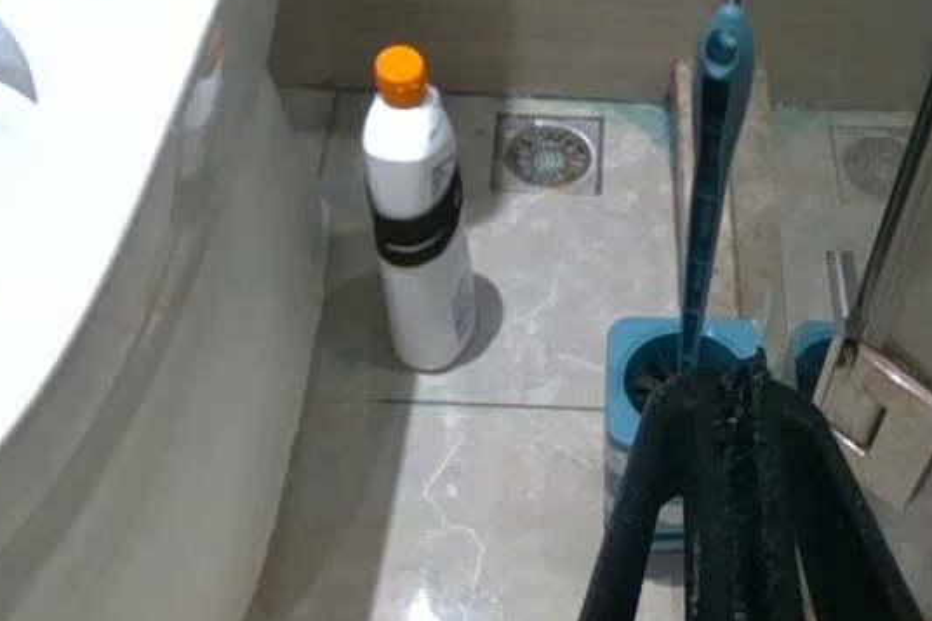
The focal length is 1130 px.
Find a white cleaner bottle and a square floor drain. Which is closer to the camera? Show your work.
White cleaner bottle: at (409, 140), depth ≈ 66.3 cm
Square floor drain: at (548, 143), depth ≈ 93.5 cm
Depths: 66.3 < 93.5
Answer: white cleaner bottle
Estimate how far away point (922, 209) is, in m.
0.416
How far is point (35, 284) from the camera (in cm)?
39.7
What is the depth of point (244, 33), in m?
0.514
